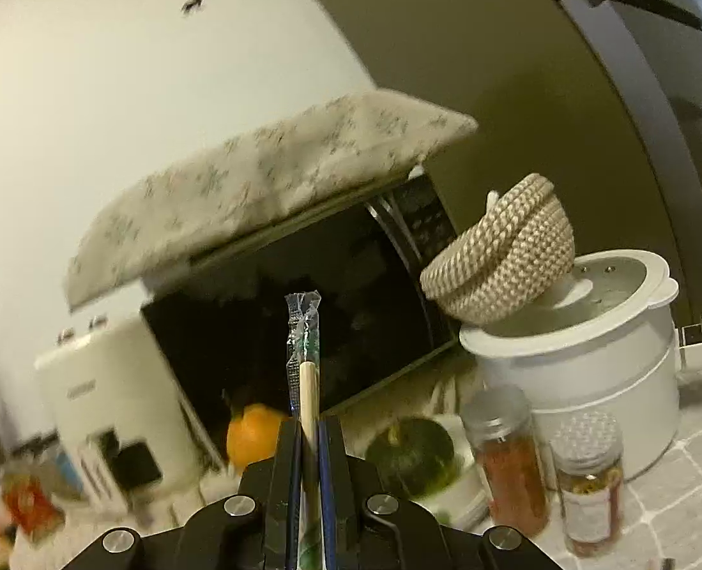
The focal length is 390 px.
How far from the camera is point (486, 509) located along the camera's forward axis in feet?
1.058

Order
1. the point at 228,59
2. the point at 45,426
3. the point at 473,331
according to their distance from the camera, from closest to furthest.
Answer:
the point at 473,331
the point at 45,426
the point at 228,59

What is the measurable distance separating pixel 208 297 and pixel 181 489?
0.298m

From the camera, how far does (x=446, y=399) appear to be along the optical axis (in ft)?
1.891

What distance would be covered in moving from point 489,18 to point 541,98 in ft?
0.488

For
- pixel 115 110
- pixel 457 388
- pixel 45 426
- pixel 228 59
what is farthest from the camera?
pixel 228 59

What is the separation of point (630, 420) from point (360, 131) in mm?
459

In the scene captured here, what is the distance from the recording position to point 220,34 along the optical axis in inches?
31.56

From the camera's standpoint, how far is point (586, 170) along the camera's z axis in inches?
19.04

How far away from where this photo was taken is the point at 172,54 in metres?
0.768

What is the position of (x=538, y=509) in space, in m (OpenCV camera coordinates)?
(0.172, 0.191, 0.279)

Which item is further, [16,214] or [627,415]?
[16,214]

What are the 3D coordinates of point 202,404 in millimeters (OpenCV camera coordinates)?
(-184, 148, 451)

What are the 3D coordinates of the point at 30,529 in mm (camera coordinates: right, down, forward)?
(-542, 405, 402)

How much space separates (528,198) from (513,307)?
96 mm

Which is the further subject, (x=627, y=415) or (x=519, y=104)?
(x=519, y=104)

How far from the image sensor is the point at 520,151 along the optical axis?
0.595 m

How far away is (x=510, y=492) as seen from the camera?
27.5 cm

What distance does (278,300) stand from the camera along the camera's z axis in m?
0.485

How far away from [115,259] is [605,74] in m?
0.643

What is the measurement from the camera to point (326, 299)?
500 millimetres

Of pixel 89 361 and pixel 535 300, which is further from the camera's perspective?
pixel 89 361

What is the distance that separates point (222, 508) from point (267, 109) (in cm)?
88.9
